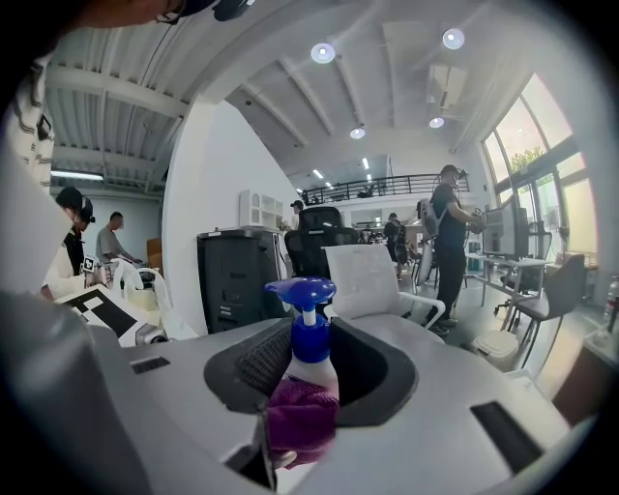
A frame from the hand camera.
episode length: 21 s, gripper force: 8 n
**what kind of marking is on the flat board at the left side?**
a black and white blocky pattern

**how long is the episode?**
the episode is 21 seconds long.

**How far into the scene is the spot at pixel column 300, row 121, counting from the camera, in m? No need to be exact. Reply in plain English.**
4.7 metres, roughly.

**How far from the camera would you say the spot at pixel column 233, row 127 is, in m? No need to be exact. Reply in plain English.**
That's 2.0 metres.

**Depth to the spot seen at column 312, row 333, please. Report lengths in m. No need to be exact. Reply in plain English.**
Close to 0.1 metres.

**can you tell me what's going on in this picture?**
it's a fisheye view from a gripper in a bright, high-ceilinged workspace, with a blue-topped spray bottle up front and people, chairs and desks in the background.

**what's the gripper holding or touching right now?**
a spray bottle with a blue top

